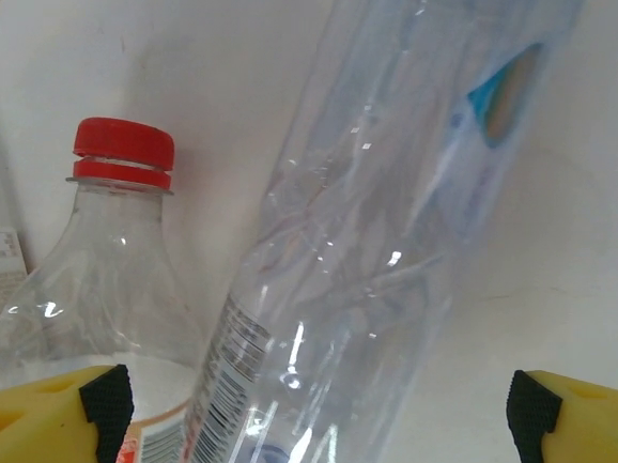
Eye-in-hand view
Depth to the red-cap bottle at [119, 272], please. 13.5 cm
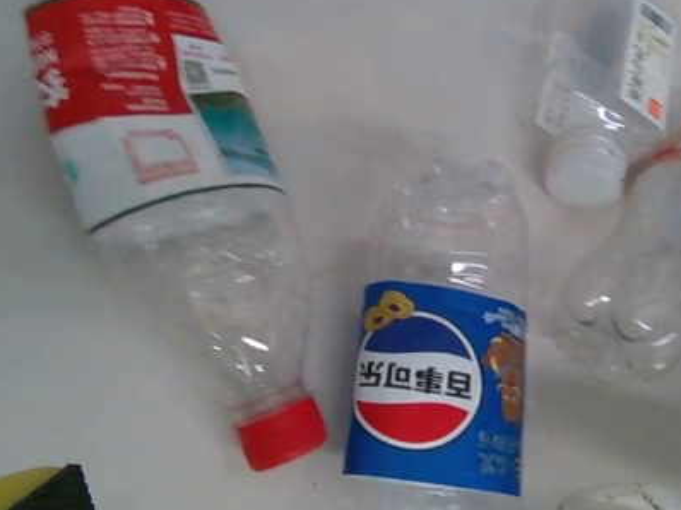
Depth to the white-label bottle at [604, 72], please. 35.8 cm
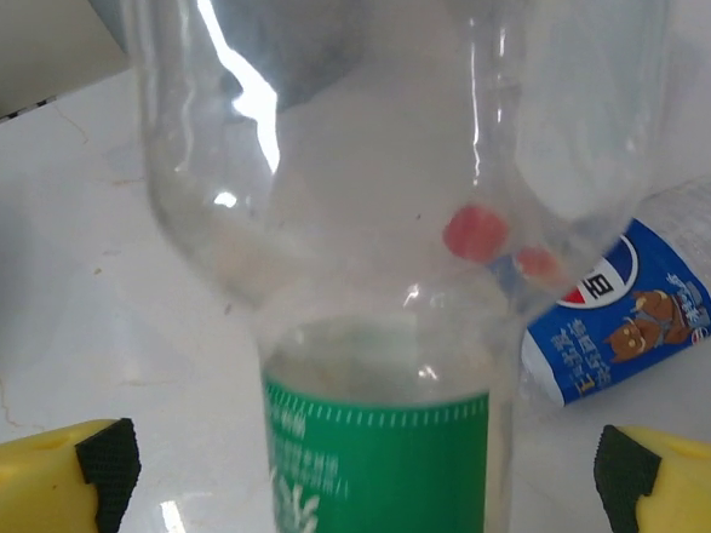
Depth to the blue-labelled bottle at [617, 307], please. 20.0 cm
